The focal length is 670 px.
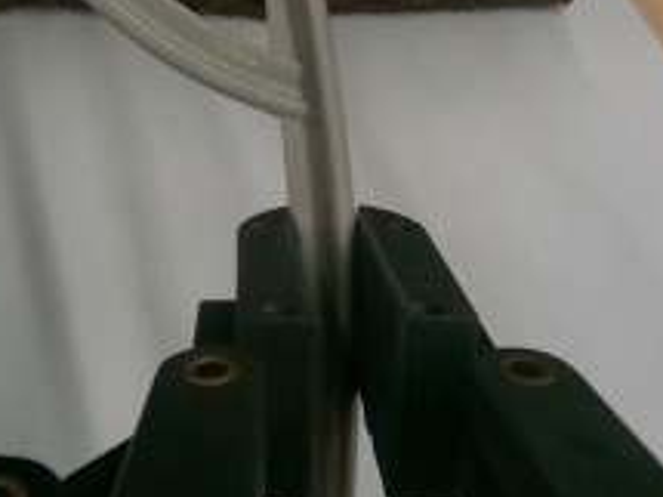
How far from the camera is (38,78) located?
264 millimetres

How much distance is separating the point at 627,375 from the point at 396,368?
24.2 cm

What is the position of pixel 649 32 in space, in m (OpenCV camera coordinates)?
(0.183, -0.126, 0.407)

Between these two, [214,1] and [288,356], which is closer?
[288,356]

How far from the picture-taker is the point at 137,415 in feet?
0.718

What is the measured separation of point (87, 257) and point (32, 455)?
71 mm

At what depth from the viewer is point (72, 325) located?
225 millimetres

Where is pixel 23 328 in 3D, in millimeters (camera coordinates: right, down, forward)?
(-105, 27, 219)

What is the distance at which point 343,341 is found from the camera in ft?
0.321

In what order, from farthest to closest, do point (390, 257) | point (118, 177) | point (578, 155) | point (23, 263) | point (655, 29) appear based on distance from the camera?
point (655, 29)
point (578, 155)
point (118, 177)
point (23, 263)
point (390, 257)

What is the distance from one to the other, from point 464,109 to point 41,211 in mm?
202

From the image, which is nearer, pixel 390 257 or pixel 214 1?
pixel 390 257

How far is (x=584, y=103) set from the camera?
1.185ft

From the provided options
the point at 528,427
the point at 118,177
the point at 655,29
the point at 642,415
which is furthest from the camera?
the point at 655,29

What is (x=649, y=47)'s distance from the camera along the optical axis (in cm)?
40.1

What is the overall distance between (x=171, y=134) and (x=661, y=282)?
229 mm

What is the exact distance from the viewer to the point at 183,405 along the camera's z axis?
0.216 ft

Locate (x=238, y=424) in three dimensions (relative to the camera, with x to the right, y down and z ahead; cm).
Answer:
(-0.9, 1.7, 6.4)

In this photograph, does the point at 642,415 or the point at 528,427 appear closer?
the point at 528,427

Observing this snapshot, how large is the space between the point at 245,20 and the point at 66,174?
12.0cm

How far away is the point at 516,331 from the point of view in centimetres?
28.2

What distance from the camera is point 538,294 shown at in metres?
0.295

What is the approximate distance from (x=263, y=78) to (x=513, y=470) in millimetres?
60
